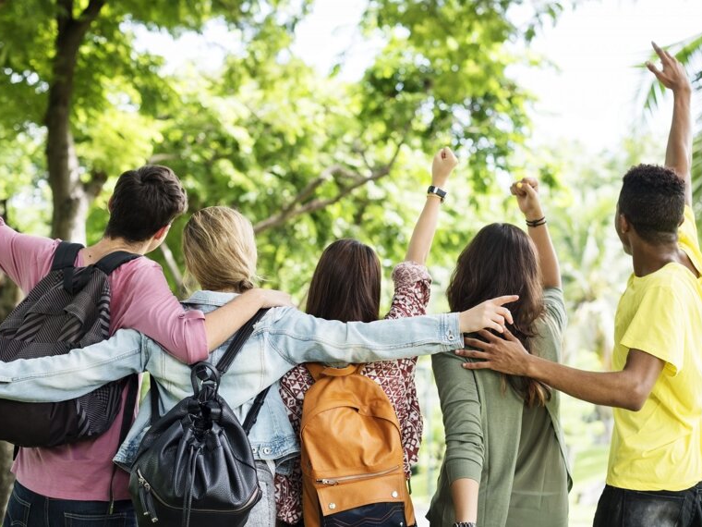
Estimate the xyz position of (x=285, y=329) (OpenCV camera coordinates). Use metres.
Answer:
(-0.21, 0.21, 2.87)

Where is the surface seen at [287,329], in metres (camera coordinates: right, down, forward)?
(-0.21, 0.21, 2.87)

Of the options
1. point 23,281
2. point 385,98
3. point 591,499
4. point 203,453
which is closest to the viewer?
point 203,453

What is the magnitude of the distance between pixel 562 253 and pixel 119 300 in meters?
32.5

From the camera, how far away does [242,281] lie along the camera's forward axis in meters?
3.02

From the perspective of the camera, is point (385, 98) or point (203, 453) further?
point (385, 98)

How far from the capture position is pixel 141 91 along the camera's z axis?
901 cm

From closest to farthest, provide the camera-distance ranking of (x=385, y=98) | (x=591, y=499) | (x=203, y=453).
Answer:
(x=203, y=453) → (x=385, y=98) → (x=591, y=499)

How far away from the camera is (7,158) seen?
1973cm

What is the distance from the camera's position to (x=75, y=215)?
8.04m

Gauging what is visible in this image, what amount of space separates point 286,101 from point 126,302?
9622mm

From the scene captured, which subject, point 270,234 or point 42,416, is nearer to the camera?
point 42,416

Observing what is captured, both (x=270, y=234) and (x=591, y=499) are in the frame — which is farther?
(x=591, y=499)

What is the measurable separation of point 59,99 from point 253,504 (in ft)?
20.1

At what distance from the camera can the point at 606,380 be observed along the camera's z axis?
2752 millimetres

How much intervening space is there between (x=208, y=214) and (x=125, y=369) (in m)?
0.60

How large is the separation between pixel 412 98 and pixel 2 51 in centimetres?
538

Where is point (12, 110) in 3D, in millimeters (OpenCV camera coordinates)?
(-3235, -1461, 8439)

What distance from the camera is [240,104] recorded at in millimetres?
12102

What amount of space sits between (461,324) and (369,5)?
7.67m

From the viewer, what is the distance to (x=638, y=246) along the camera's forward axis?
118 inches

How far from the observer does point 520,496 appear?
2.94 m

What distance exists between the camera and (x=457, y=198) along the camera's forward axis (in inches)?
598
